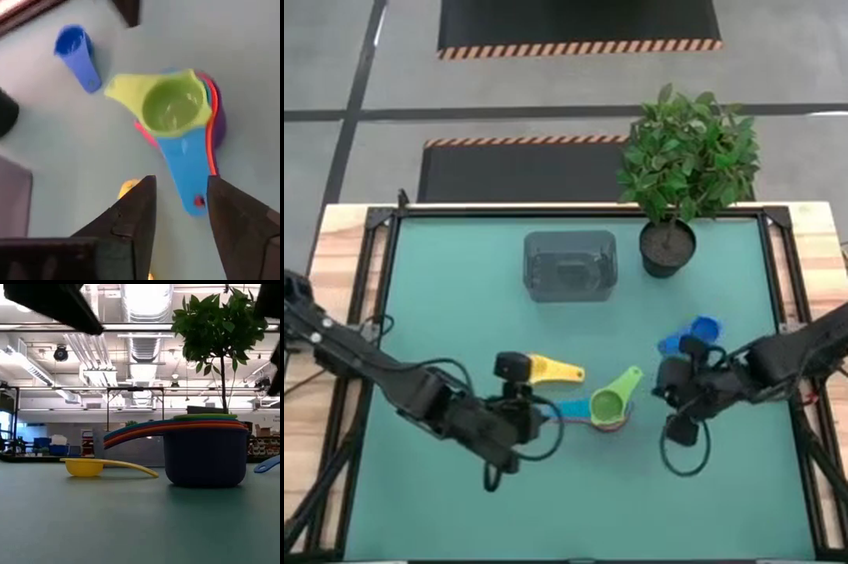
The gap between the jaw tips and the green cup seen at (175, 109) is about 154 mm.
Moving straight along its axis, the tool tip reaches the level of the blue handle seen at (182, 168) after 90 mm.
